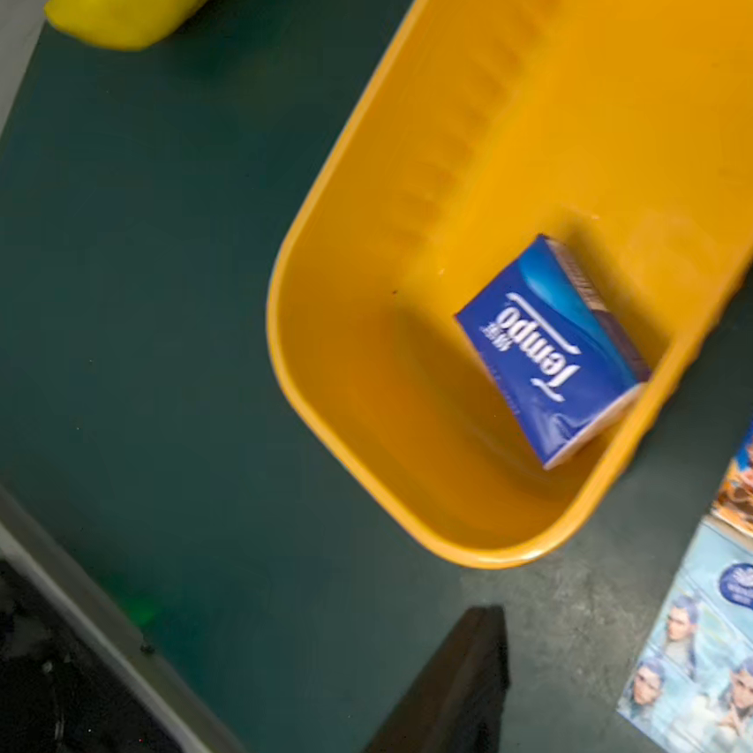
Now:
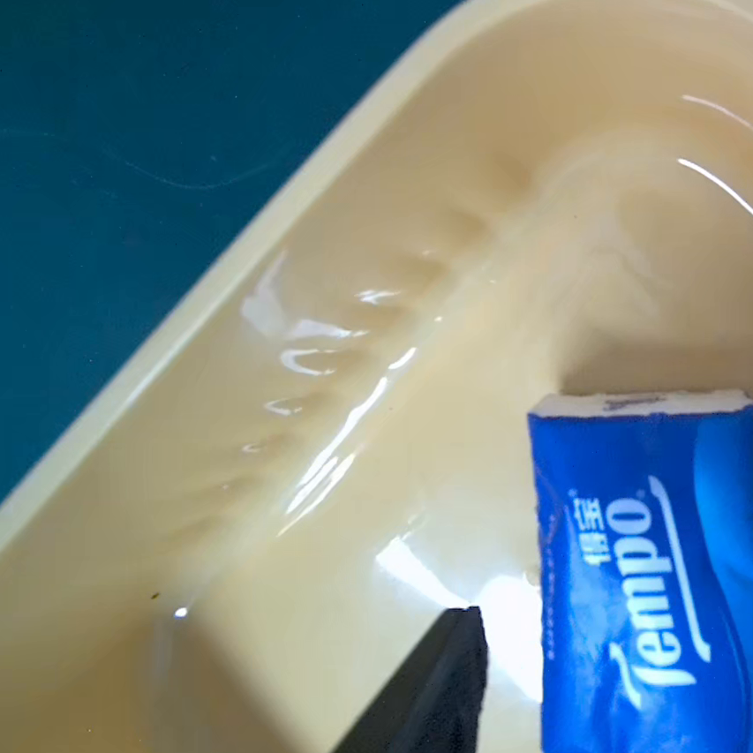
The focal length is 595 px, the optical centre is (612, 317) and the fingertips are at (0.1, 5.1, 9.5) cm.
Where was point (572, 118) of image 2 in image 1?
out of view
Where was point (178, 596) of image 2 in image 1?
[405, 293]
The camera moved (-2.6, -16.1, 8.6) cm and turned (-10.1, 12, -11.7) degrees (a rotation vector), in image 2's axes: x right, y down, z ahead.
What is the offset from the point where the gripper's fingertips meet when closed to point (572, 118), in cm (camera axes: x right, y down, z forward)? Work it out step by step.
Match in image 1: out of view, so can't triangulate
Depth ≈ 14.7 cm
Right of the camera ≈ -1.0 cm
Down from the camera ≈ -4.6 cm
Offset = (right, down, depth) - fingertips = (-1.0, -4.6, 14.7) - (0.1, 5.1, 9.5) = (-1.1, -9.7, 5.2) cm
If I closed now, would that point be between the fingertips? no
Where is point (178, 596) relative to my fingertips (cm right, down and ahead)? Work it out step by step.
Match in image 1: (405, 293)
Lens distortion: small
Without the rotation = (405, 293) rotated by (10.1, -12, 11.7) degrees = (266, 117)
Shift in y = 117 - 596 = -479 px
Pixels from centre = 117 - 317 = -200 px
Depth = (focal length · move down - pixels from centre · move ahead) / shift = (595 · (-16.1) - (-200) · 8.6) / (-479) = (-9579.5 - (-1720)) / (-479) = -7859.5 / (-479) = 16.4 cm
Right of the camera ≈ -12.0 cm
Down from the camera ≈ 7.2 cm
Offset = (right, down, depth) - fingertips = (-12.0, 7.2, 16.4) - (0.1, 5.1, 9.5) = (-12.1, 2.1, 6.9) cm
If I closed now, would that point be between the fingertips? no
